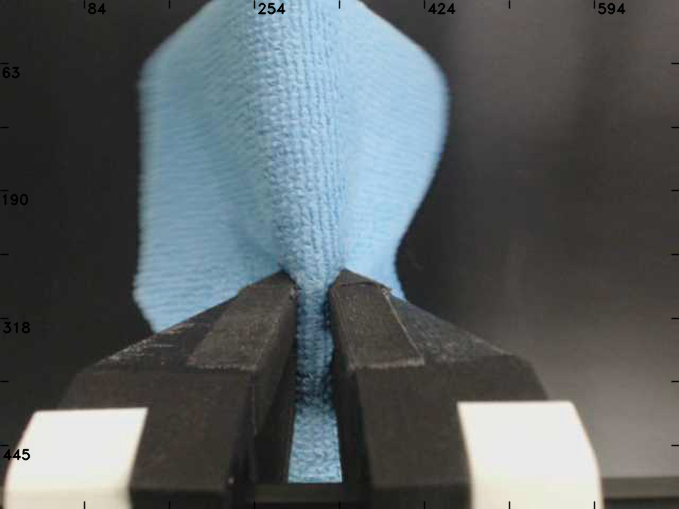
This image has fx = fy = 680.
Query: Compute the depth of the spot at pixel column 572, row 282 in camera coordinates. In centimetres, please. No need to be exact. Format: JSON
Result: {"result_cm": 25}
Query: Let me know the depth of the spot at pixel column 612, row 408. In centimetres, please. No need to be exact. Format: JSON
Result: {"result_cm": 25}
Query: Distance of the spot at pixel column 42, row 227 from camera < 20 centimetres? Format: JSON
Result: {"result": false}
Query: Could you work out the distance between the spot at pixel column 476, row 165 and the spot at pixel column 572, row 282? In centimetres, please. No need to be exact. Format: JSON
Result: {"result_cm": 6}
